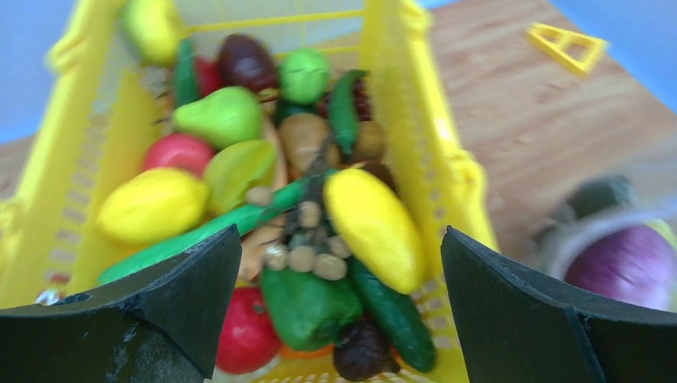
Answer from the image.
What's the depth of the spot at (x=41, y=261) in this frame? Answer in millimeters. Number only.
238
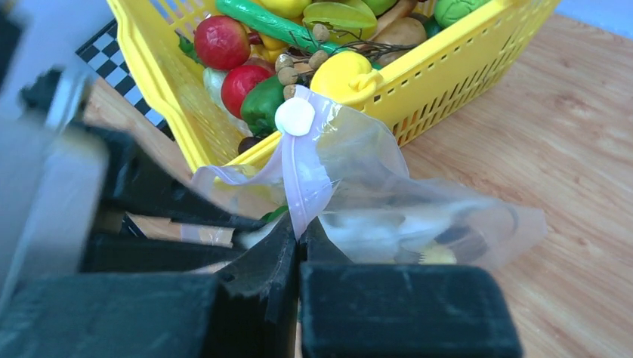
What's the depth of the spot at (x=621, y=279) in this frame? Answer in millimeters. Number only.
378
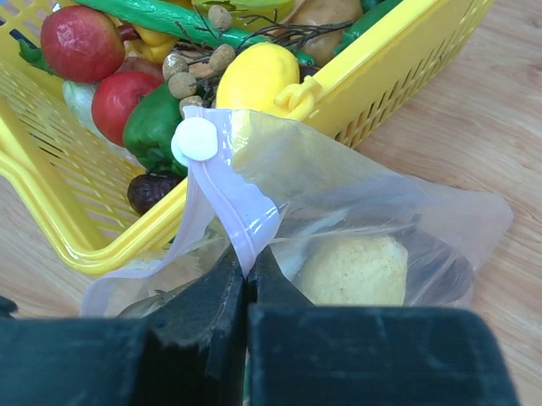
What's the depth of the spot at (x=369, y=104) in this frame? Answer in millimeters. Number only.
345
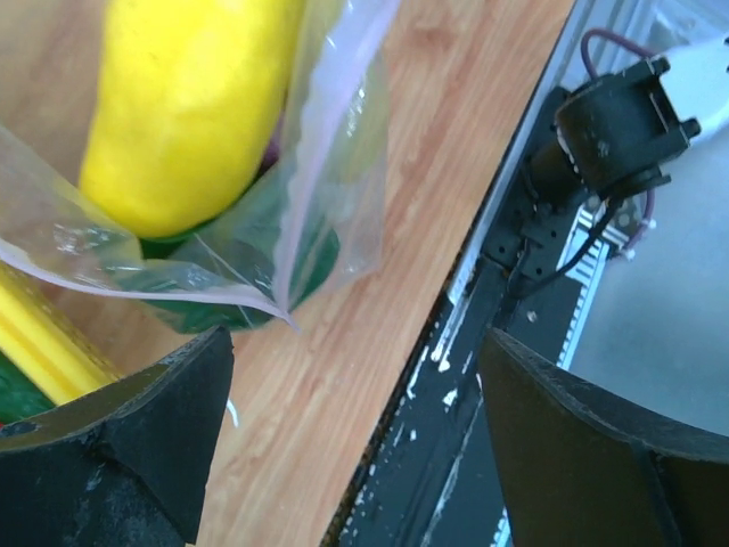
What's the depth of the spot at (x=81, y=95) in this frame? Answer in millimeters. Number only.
393
